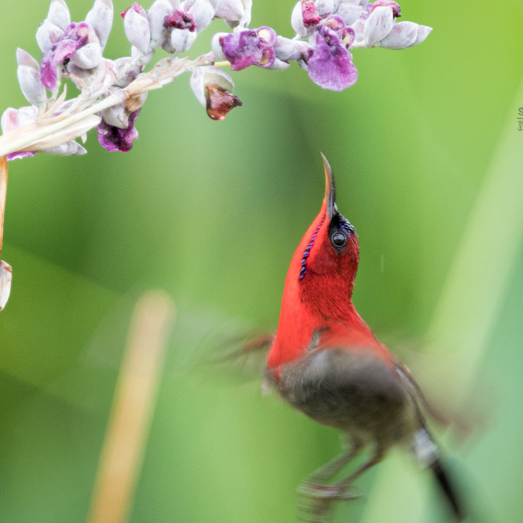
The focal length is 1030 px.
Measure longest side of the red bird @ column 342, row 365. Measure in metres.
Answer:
About 0.109 metres.
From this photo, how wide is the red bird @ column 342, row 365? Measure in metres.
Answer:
About 0.036 metres.
